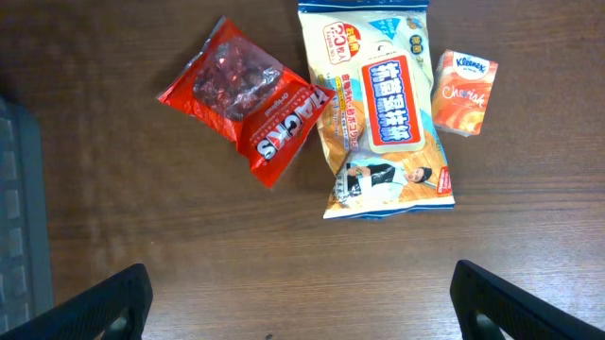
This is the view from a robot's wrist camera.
How far apart sideways are the gripper tips and the red snack bag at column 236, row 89, and in what direction? Give it in centimetres. Round it.
Answer:
Left 6 centimetres
From the tips of the fingers, how far forward along the approach axis is the red snack bag? Give it in centimetres. Round it.
Answer:
23 centimetres
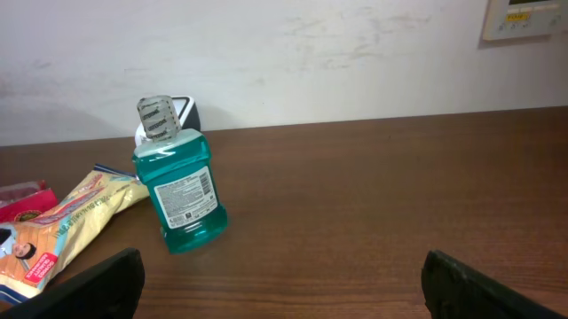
How far apart sideways are the gripper tips and the bottle, and in what direction? Give it in centimetres. Round it.
Answer:
Left 11 centimetres
From the tips of the fingers, how far forward along the approach axis is the bottle? Give it in centimetres. Round it.
Answer:
18 centimetres
